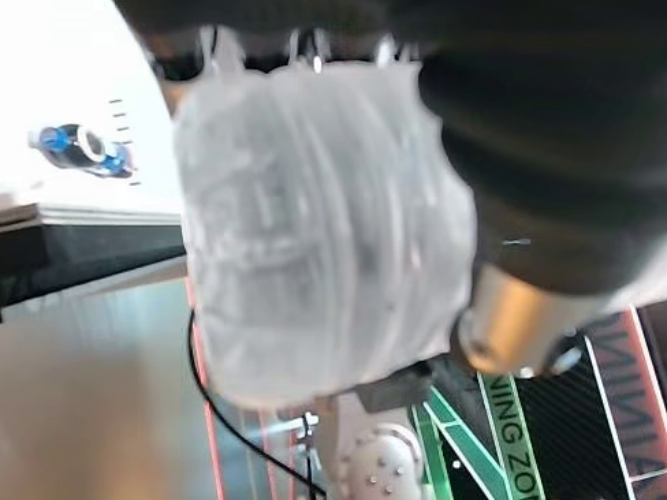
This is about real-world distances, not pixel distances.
The direct distance between the point at (238, 17) and the point at (592, 221) works out to 2.6 in.
The distance between the lens and the point at (376, 308) is 4.7 in.
The depth at the point at (297, 149) is 4.3 in.
Seen from the camera, the point at (403, 383) lies further off than the point at (238, 17) by about 5.9 in.
From the look of it, the point at (595, 219) is 2.6 in from the camera.
The distance from the camera to the point at (592, 221) comes out to 2.6 in.
